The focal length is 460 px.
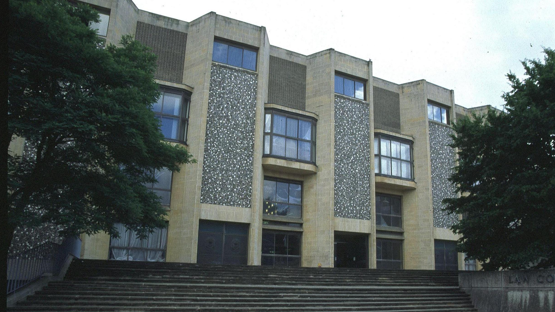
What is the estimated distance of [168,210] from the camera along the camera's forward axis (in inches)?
916

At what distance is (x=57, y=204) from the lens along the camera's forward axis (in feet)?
41.6

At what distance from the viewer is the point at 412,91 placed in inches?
1308

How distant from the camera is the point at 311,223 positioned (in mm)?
26952

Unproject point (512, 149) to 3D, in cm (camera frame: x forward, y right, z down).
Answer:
(1725, 892, -25)

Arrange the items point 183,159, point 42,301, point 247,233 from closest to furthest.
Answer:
point 42,301
point 183,159
point 247,233

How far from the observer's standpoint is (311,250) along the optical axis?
2649 cm

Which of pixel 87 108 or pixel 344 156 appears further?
pixel 344 156

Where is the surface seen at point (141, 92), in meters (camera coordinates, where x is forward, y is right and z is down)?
(16.08, -4.77, -2.25)

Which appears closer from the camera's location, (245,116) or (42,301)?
(42,301)

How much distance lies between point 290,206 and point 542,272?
14495 millimetres

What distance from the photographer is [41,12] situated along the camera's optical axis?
39.2 feet

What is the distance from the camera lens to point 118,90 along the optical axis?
13491 mm

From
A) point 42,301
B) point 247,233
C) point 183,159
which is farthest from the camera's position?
point 247,233

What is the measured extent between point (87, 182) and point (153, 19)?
14.5m

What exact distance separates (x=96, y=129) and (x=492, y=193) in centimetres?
1436

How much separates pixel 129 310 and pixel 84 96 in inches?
244

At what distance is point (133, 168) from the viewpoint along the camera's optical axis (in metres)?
15.9

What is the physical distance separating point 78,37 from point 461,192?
17103 millimetres

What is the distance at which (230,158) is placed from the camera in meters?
24.3

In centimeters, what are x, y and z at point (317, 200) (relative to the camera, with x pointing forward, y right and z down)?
(2698, 239, 264)

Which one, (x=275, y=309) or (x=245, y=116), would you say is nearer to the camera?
(x=275, y=309)

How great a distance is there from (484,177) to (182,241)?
14074 mm
